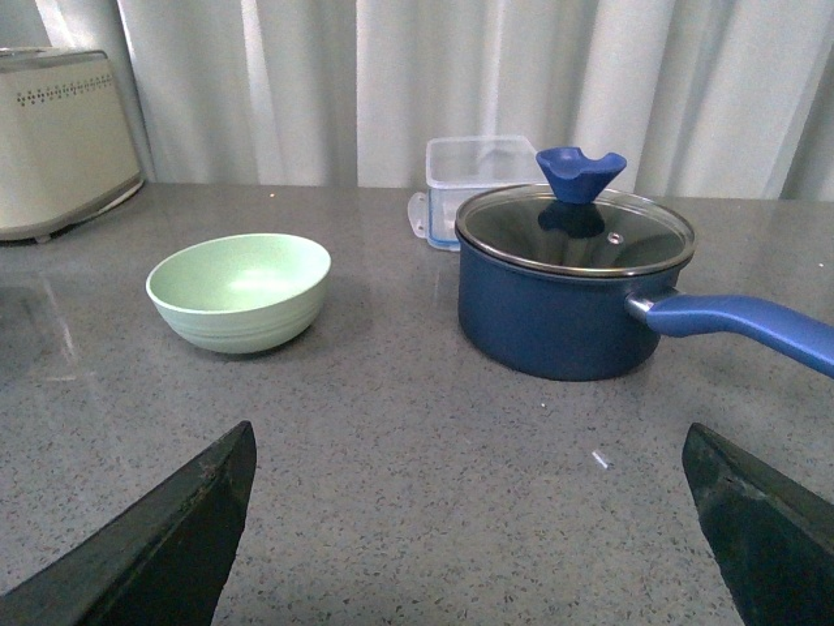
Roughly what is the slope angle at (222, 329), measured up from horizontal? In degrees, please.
~74 deg
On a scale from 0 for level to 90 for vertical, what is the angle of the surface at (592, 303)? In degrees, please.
~85 deg
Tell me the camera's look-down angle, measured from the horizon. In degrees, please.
~31 deg
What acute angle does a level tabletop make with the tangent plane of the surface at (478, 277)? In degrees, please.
~85 deg
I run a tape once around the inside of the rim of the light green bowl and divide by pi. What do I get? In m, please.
~0.127m
